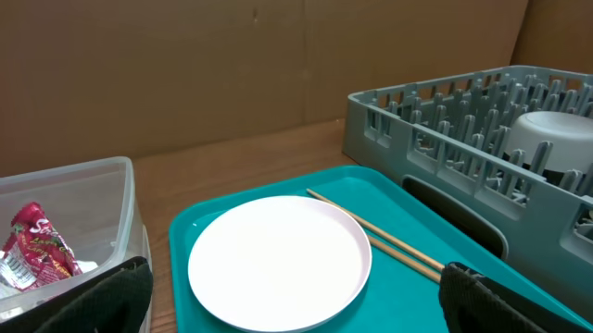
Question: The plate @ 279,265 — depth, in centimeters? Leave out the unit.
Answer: 31.4

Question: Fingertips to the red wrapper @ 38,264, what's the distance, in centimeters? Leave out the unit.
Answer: 26.3

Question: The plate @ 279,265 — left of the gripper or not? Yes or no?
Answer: Yes.

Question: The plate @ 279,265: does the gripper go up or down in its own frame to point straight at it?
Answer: down

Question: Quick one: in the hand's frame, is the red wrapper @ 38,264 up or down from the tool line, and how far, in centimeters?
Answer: 10.7 down

